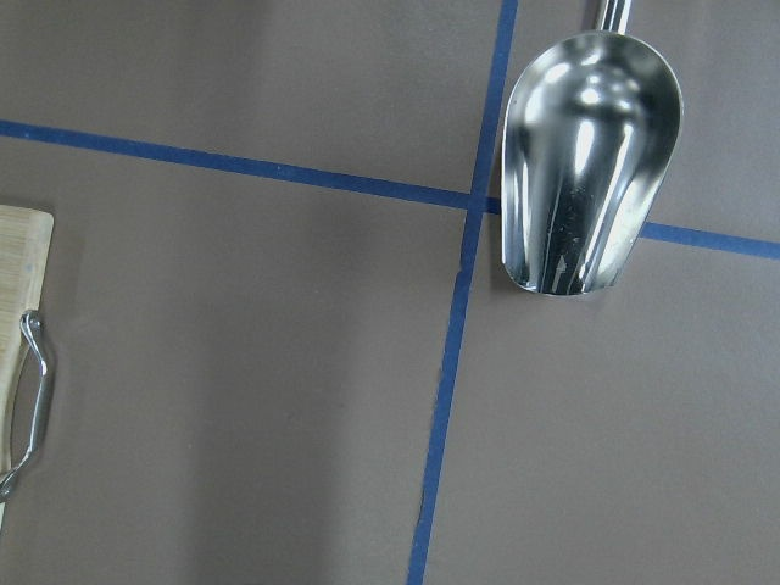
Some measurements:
In real life, the metal scoop is about 145 mm long.
The real-world width of the metal scoop is close to 93 mm.
The camera is separated from the metal scoop by 313 mm.
